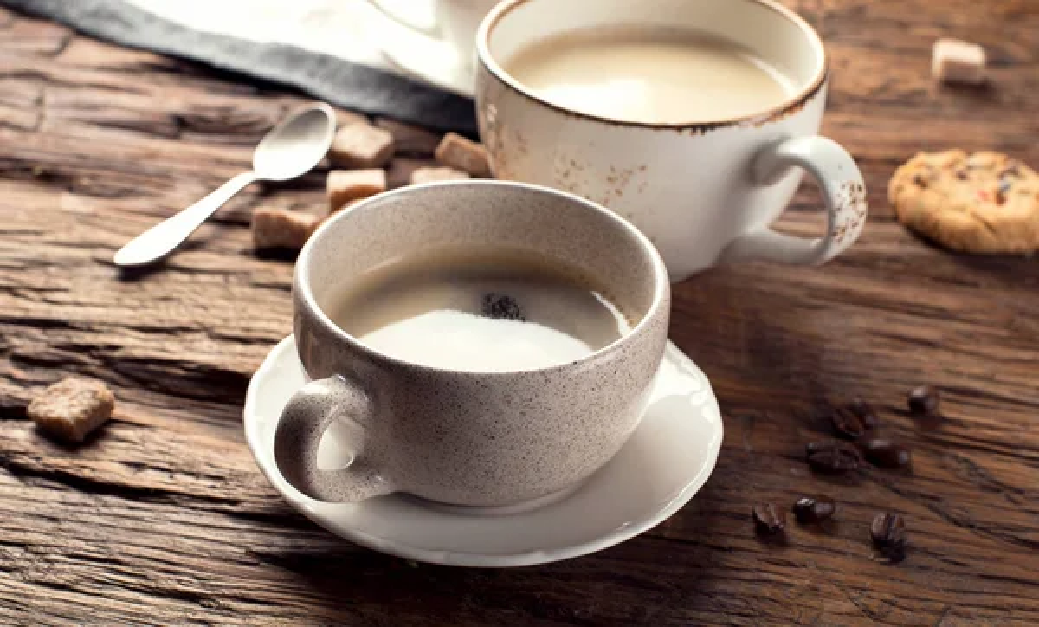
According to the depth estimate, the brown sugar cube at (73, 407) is 58 centimeters from the camera.
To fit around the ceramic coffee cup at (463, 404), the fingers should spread 11 centimeters.
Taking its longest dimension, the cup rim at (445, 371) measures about 10 centimeters.
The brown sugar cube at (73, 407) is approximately 2 centimeters in width.
